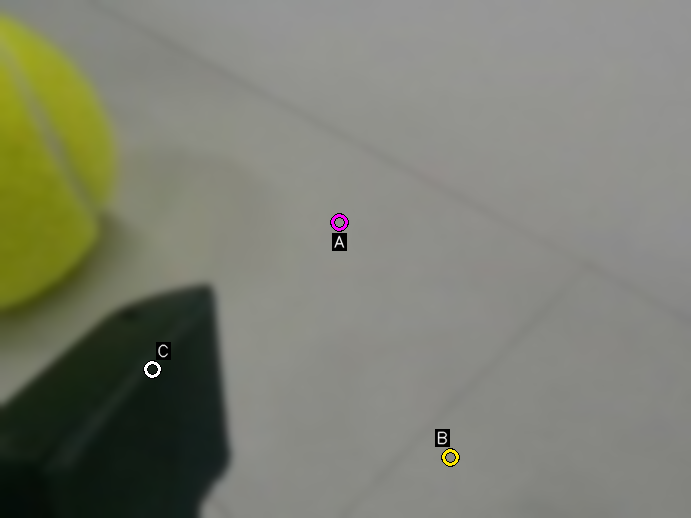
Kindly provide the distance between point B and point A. It's about 7.3 cm.
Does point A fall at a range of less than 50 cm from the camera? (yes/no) yes
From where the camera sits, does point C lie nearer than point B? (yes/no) yes
